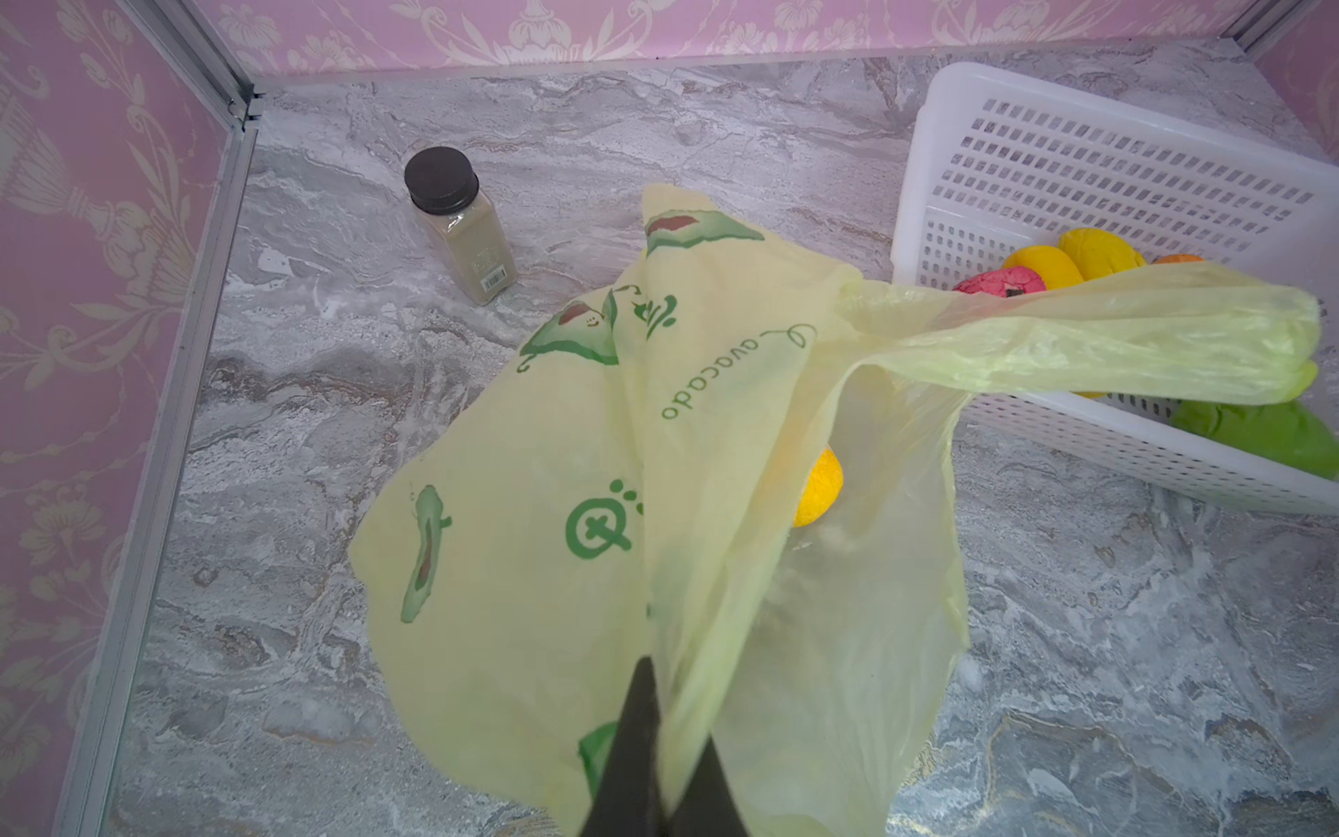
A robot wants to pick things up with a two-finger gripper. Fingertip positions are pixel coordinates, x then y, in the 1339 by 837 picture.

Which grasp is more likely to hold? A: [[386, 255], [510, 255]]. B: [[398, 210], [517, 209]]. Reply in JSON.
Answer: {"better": "B", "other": "misses"}

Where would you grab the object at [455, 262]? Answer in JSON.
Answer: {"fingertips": [[406, 228], [502, 192]]}

